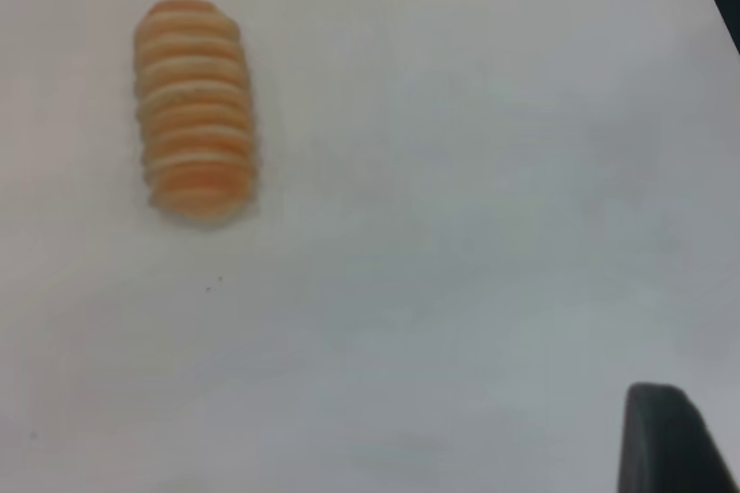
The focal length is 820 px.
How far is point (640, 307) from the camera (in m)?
0.45
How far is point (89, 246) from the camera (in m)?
0.46
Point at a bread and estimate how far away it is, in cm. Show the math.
Pixel: (197, 108)
Endpoints: (136, 116), (252, 105)
Apparent span = √((252 − 136)² + (116 − 105)²) = 117 px
Physical span ≈ 6.4 cm
Depth = focal length × physical span / apparent span = 820 × 6.4 / 117 = 44.9 cm
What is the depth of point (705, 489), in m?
0.09
